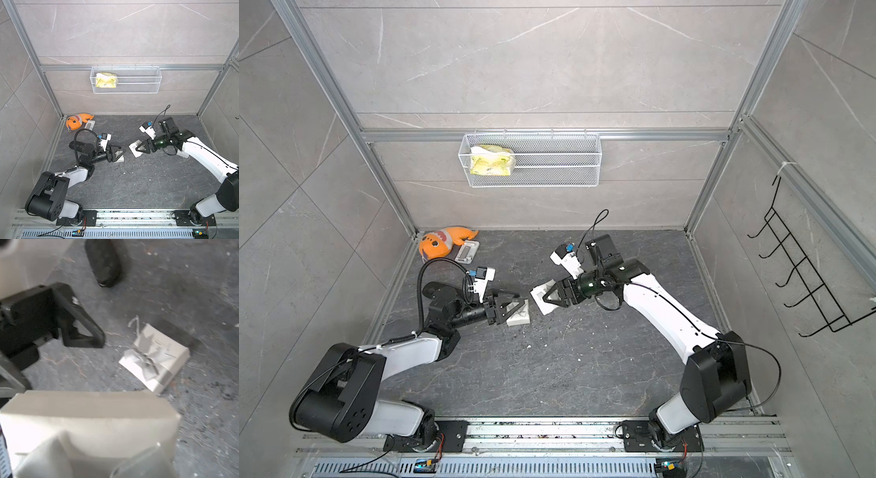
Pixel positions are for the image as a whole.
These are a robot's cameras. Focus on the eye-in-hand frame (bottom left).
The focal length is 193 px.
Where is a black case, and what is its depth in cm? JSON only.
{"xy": [103, 257], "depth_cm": 40.4}
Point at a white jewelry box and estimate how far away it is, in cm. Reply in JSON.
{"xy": [89, 421], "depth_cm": 7.6}
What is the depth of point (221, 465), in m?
0.233
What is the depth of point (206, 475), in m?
0.239
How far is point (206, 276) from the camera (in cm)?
30.2
